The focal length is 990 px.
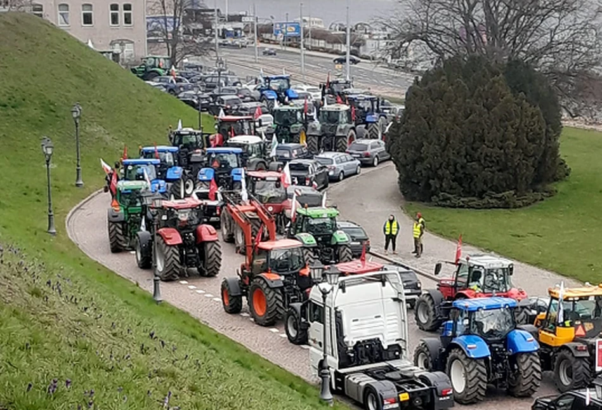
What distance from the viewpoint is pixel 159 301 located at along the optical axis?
25438mm

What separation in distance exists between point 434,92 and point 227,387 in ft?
96.7

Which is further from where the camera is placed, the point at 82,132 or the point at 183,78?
the point at 183,78

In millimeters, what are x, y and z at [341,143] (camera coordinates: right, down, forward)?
(2113, -3186, 51688)

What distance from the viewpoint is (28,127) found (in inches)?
1858

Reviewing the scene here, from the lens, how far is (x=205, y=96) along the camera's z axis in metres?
65.8

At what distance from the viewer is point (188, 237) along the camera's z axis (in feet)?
94.6

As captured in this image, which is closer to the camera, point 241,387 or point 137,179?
point 241,387

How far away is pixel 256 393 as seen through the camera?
1577 centimetres

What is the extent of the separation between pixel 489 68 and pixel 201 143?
43.4 feet

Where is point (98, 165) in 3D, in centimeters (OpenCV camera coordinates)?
(-931, -179, 4556)

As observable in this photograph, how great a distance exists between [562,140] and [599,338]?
41289mm

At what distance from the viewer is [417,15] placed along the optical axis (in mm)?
54438

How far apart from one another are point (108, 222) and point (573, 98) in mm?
26718

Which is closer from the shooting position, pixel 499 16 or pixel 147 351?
pixel 147 351

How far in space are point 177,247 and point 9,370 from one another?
1660 cm

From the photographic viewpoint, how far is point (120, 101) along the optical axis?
54.6m

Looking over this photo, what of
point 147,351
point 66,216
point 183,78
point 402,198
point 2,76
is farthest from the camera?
point 183,78

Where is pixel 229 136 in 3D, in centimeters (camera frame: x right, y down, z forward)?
(-344, -333, 4812)

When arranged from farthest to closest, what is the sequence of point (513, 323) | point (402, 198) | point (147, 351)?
point (402, 198) > point (513, 323) > point (147, 351)

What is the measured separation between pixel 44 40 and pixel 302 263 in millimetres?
37209

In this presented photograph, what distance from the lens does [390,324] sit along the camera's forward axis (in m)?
20.1

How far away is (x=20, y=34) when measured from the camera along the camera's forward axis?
56719 millimetres
